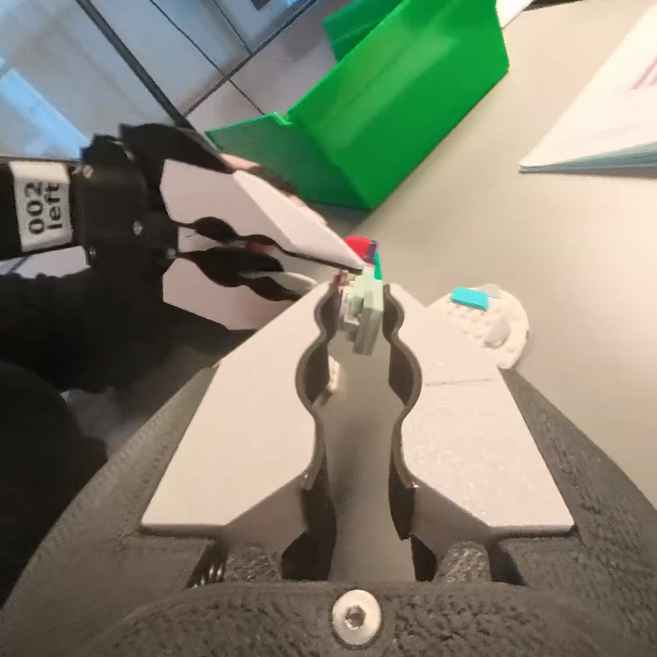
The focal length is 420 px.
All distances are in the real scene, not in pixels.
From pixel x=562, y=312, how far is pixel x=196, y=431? I get 161 millimetres.
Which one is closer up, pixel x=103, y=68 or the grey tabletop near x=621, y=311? Looks like the grey tabletop near x=621, y=311.
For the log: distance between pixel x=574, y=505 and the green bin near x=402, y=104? The distance is about 329 millimetres.
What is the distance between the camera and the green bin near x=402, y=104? Close to 323 millimetres.
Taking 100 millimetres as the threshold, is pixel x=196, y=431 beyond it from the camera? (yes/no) No
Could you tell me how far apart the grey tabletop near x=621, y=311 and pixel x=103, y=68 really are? 3052 millimetres or so.
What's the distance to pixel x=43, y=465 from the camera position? It's about 256 millimetres away.
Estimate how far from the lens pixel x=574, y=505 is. It's 64 millimetres away.
